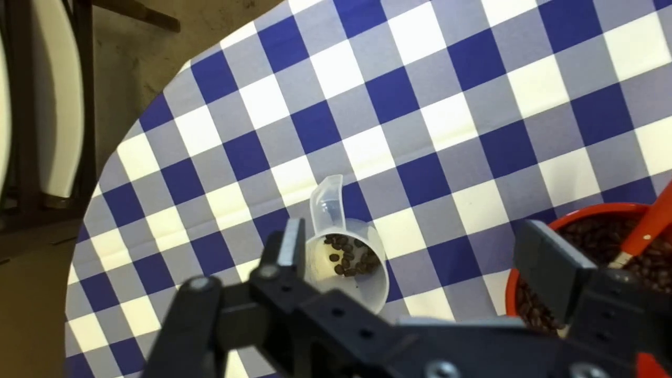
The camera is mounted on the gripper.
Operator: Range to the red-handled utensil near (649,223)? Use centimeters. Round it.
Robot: 29 centimeters
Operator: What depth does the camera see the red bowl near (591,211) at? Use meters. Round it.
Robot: 0.30 meters
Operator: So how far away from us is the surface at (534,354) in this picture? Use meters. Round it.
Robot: 0.09 meters
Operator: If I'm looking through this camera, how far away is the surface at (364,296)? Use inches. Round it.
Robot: 15 inches
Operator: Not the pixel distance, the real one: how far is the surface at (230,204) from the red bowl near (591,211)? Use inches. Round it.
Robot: 13 inches
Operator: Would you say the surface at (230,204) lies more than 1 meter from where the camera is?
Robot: no
